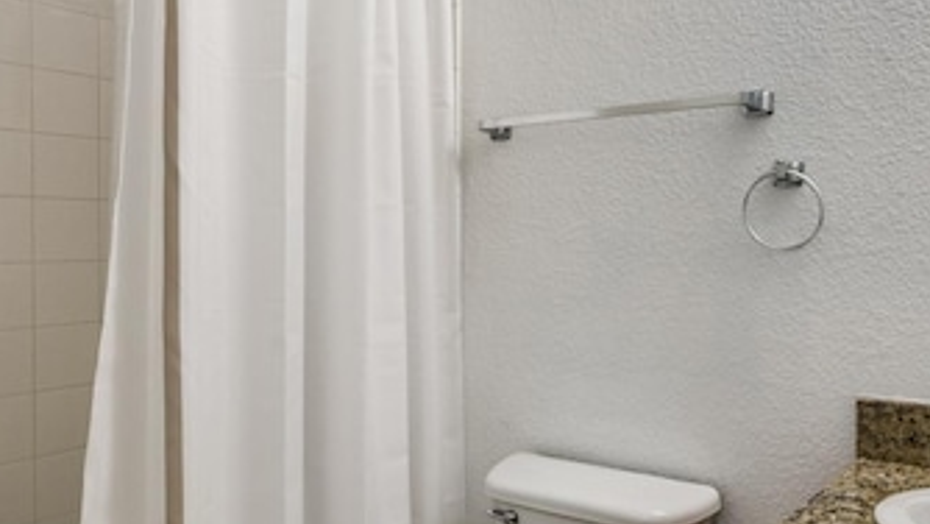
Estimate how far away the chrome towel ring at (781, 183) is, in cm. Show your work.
Edges: (783, 159), (783, 253)
True span ≈ 17.3 cm
Span in pixels = 253 - 159 = 94 px
Focal length ≈ 750 px
Depth = focal length × true span / span in pixels = 750 × 17.3 / 94 = 138.0 cm
